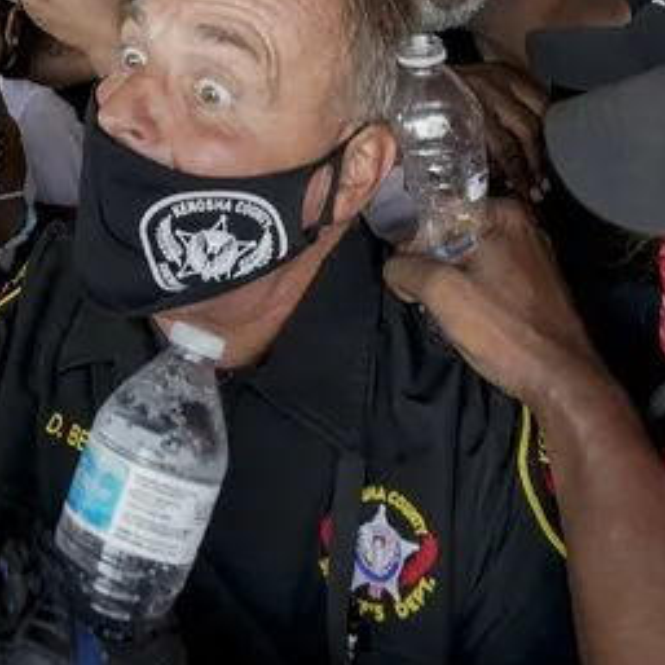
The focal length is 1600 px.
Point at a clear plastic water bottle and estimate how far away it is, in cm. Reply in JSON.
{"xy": [146, 487], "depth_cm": 87.3}
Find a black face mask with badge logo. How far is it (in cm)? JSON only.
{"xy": [187, 226], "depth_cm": 106.1}
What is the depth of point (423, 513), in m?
0.976
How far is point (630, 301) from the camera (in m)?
1.162
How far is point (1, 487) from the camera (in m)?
1.132
